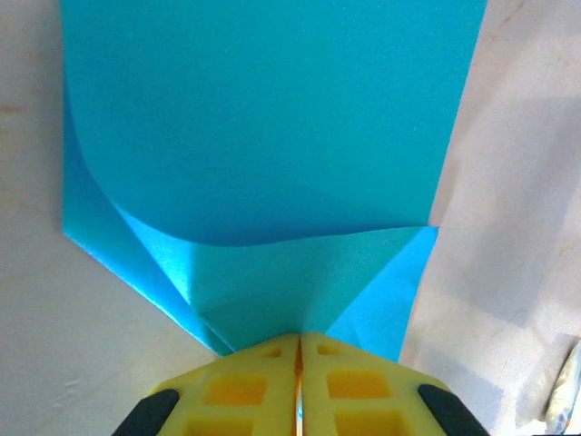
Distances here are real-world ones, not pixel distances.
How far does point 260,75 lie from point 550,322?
0.281 meters

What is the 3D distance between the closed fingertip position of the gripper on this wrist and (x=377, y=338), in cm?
3.3

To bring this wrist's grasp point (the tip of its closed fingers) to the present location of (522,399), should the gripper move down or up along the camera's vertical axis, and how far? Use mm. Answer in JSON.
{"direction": "down", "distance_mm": 98}

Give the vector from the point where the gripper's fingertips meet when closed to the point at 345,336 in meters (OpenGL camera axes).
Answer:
(0.014, 0.000, -0.010)

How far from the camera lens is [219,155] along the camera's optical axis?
67 mm

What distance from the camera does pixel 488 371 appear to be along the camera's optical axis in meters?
0.195

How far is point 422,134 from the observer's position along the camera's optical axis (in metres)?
0.100

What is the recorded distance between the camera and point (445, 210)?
0.121 meters

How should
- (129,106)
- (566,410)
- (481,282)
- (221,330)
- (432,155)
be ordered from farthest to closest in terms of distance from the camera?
1. (566,410)
2. (481,282)
3. (432,155)
4. (221,330)
5. (129,106)

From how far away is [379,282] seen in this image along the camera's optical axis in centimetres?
10.5

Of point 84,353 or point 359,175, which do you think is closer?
point 84,353

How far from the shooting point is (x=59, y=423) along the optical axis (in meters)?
0.062

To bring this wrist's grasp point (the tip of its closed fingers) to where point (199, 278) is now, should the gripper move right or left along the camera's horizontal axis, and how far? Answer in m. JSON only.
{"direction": "left", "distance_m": 0.020}

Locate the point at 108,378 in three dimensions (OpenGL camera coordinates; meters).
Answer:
(-0.034, -0.030, -0.065)

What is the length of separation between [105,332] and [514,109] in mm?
149

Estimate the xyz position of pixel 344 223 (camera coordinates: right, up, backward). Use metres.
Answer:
(0.014, -0.002, -0.092)

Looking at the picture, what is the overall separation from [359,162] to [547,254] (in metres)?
0.177

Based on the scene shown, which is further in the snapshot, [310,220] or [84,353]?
[310,220]

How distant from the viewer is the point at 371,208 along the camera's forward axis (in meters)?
0.096

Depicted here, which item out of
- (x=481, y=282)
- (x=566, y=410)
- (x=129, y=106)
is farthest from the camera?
(x=566, y=410)

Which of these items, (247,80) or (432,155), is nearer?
(247,80)

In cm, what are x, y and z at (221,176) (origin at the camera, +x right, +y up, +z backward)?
(-1.3, 0.8, -6.9)

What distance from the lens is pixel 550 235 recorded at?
0.198m

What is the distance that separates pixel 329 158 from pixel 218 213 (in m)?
0.030

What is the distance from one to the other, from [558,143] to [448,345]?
0.110m

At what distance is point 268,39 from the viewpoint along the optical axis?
0.217 ft

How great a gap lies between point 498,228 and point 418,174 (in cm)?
7.3
